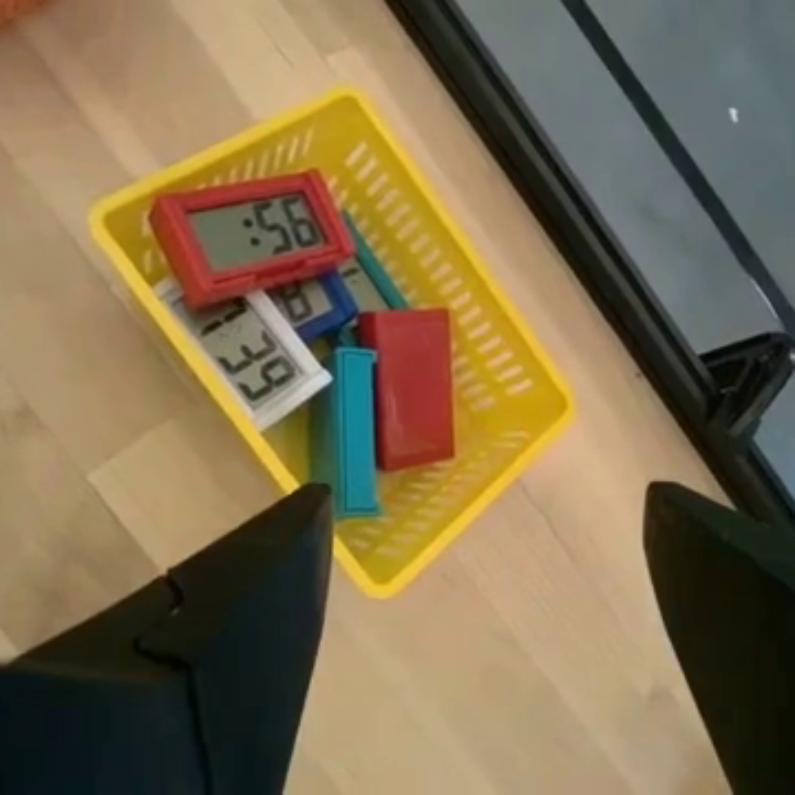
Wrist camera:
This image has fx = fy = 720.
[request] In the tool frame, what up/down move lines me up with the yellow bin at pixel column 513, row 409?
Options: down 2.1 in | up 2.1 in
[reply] down 2.1 in
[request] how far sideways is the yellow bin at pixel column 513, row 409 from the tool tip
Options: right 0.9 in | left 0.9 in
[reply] right 0.9 in
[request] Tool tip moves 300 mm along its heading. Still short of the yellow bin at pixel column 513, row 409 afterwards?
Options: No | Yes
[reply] No
